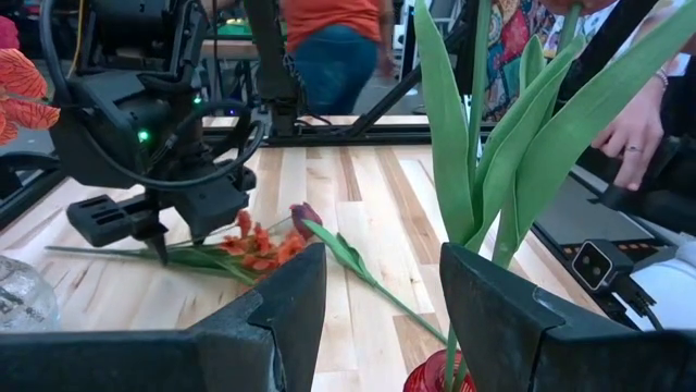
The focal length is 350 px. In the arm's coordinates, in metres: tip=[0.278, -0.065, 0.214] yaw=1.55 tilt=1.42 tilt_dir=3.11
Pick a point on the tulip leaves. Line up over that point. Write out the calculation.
Tulip leaves: at (491, 142)
Going straight down, the gripper lands: below the image
Offset right in the image ~ 0.044 m
Offset up in the image ~ 0.046 m
Image right, in the arm's axes = (cos(yaw), sin(yaw)) = (cos(1.55), sin(1.55)) = (0.021, 1.000)
Image up, in the arm's axes = (-sin(yaw), cos(yaw)) = (-1.000, 0.021)
Move = offset right * image right + offset up * image up = 0.044 * (0.021, 1.000) + 0.046 * (-1.000, 0.021) = (-0.045, 0.045) m
New position = tip + move = (0.278, -0.065) + (-0.045, 0.045) = (0.233, -0.020) m
Length of the move = sqrt((-0.045)**2 + 0.045**2) = 0.064 m
Already lined up (within 0.02 m)? 0.064 >= 0.02, so no
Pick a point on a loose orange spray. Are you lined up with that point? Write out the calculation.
Loose orange spray: at (259, 249)
Going straight down, the gripper lands: below the image
Offset right in the image ~ -0.105 m
Offset up in the image ~ 0.233 m
Image right, in the arm's axes = (cos(yaw), sin(yaw)) = (cos(1.55), sin(1.55)) = (0.021, 1.000)
Image up, in the arm's axes = (-sin(yaw), cos(yaw)) = (-1.000, 0.021)
Move = offset right * image right + offset up * image up = -0.105 * (0.021, 1.000) + 0.233 * (-1.000, 0.021) = (-0.235, -0.100) m
New position = tip + move = (0.278, -0.065) + (-0.235, -0.100) = (0.043, -0.165) m
Length of the move = sqrt((-0.235)**2 + (-0.100)**2) = 0.255 m
Lined up (within 0.02 m)? 0.255 >= 0.02, so no
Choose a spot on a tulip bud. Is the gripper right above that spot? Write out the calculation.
Tulip bud: at (307, 213)
Going straight down, the gripper lands: below the image
Offset right in the image ~ -0.059 m
Offset up in the image ~ 0.307 m
Image right, in the arm's axes = (cos(yaw), sin(yaw)) = (cos(1.55), sin(1.55)) = (0.021, 1.000)
Image up, in the arm's axes = (-sin(yaw), cos(yaw)) = (-1.000, 0.021)
Move = offset right * image right + offset up * image up = -0.059 * (0.021, 1.000) + 0.307 * (-1.000, 0.021) = (-0.308, -0.053) m
New position = tip + move = (0.278, -0.065) + (-0.308, -0.053) = (-0.030, -0.118) m
Length of the move = sqrt((-0.308)**2 + (-0.053)**2) = 0.313 m
Lined up (within 0.02 m)? 0.313 >= 0.02, so no
